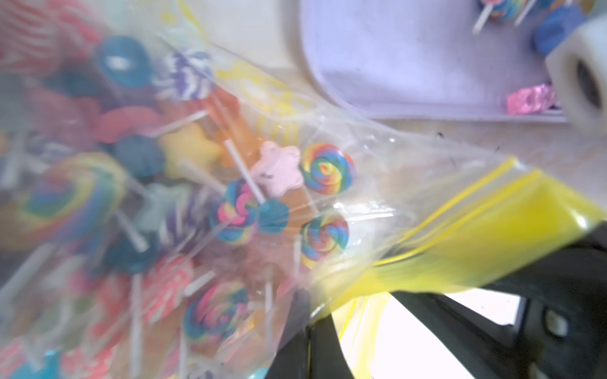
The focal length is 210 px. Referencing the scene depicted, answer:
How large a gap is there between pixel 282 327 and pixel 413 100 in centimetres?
12.2

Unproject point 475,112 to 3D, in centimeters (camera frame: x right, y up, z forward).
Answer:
(9.6, 3.7, 11.9)

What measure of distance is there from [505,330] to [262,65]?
0.159 metres

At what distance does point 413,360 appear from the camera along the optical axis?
13.6 centimetres

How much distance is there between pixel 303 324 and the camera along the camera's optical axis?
0.072 meters

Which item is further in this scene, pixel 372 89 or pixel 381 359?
pixel 381 359

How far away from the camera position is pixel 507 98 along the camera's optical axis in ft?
0.406

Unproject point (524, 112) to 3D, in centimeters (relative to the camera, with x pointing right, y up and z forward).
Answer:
(12.8, 3.9, 12.3)

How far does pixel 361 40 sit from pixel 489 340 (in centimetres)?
13.9

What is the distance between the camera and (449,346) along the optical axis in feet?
0.325

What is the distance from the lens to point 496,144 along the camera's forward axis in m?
0.130

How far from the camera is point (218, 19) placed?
0.292 ft

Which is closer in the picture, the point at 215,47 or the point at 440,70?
the point at 215,47

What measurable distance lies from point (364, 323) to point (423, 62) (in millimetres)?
139

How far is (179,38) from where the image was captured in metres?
0.084

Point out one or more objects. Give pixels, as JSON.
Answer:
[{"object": "bag", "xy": [329, 131]}]

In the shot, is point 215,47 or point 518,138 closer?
point 215,47

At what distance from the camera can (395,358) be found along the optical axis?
132 mm
